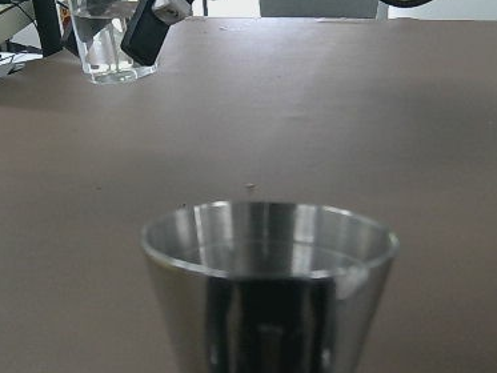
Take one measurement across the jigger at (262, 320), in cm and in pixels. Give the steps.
True size: about 4.3 cm
Edges: (165, 320), (371, 320)
Apparent size = 371 - 165 = 206 px
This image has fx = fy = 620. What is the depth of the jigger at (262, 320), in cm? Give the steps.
Distance from the camera = focal length * true size / apparent size = 620 * 4.3 / 206 = 12.9 cm
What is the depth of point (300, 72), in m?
0.924
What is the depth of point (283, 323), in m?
0.125
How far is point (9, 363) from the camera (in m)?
0.389
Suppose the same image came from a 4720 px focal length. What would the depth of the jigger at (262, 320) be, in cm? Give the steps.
Distance from the camera = focal length * true size / apparent size = 4720 * 4.3 / 206 = 98.5 cm
